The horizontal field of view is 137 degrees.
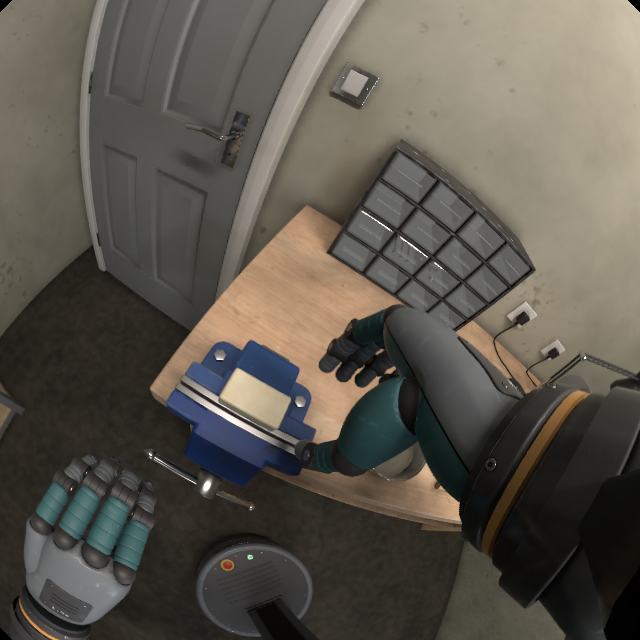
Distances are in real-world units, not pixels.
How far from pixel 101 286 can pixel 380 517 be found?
197.6 centimetres

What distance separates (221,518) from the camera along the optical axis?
2.831 feet

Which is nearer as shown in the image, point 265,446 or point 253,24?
point 265,446

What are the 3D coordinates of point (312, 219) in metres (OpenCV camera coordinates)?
(-0.020, -0.269, 0.681)

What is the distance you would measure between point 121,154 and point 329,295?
2.955 ft

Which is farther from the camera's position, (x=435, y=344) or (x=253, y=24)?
(x=253, y=24)

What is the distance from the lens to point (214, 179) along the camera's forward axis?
0.622 metres

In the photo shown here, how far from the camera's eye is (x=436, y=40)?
0.303 m

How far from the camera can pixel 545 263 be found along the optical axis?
56.1 cm

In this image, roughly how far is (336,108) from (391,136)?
5.85 inches

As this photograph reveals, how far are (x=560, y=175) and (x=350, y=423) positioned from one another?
752 mm

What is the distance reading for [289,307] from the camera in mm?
489

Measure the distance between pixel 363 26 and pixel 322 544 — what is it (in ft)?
5.973

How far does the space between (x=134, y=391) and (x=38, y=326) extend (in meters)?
0.703

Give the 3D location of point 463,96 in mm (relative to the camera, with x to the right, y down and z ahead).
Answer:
(315, -490, 380)

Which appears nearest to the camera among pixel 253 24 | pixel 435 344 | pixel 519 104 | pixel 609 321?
pixel 435 344

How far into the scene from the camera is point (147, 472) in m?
0.831

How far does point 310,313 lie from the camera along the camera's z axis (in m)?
0.503

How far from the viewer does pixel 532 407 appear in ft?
0.168

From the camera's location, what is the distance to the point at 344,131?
1.761 ft

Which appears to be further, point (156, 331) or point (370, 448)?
point (156, 331)

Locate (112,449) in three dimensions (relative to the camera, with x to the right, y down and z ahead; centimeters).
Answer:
(-88.4, 55.2, 80.3)

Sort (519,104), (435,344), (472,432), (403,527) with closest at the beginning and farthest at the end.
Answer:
(472,432), (435,344), (519,104), (403,527)
